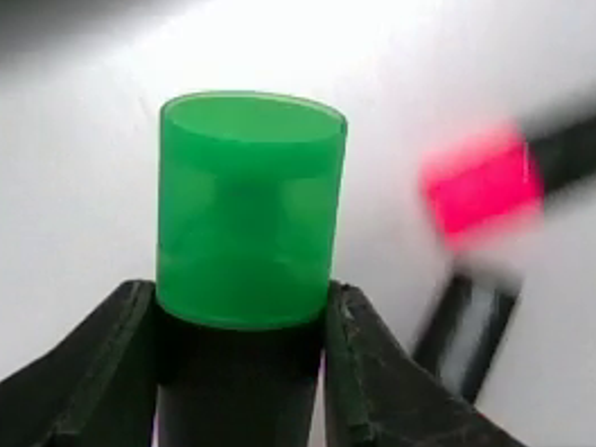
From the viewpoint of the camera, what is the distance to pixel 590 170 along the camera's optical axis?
0.305 m

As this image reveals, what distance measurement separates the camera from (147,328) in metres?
0.125

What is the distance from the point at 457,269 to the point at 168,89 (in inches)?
4.70

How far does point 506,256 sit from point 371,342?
210 millimetres

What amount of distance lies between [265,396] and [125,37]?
20.7 cm

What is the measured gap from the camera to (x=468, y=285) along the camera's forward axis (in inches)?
12.13

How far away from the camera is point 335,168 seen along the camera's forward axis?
126 mm

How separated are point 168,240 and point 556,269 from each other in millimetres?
215

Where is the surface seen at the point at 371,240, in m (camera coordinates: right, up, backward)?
(0.026, -0.006, -0.313)

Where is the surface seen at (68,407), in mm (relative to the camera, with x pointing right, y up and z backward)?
(-24, -19, -91)

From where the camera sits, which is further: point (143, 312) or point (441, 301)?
point (441, 301)

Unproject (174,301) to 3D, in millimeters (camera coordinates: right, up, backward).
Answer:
(-18, -11, -131)

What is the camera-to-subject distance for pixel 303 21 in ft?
1.021

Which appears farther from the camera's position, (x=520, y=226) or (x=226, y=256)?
(x=520, y=226)

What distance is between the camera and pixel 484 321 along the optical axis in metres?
0.306

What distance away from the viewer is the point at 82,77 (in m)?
0.311

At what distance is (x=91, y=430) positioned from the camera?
0.290 ft

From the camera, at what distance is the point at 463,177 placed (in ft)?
1.014

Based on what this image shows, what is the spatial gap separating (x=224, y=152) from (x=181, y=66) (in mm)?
203
